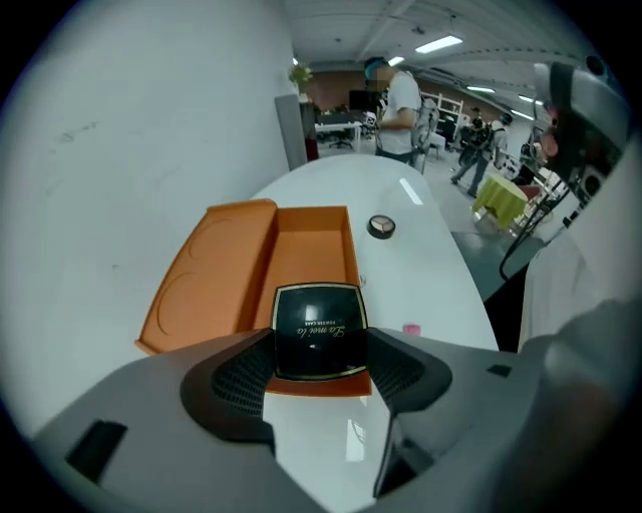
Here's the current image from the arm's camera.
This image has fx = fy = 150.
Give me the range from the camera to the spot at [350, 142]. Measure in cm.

322.1cm

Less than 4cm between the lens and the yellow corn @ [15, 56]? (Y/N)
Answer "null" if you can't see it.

null

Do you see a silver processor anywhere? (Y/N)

N

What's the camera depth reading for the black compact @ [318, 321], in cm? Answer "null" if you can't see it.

8.7cm

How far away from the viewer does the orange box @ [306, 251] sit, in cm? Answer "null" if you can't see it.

24.6cm

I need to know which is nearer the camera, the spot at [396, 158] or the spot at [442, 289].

the spot at [442, 289]

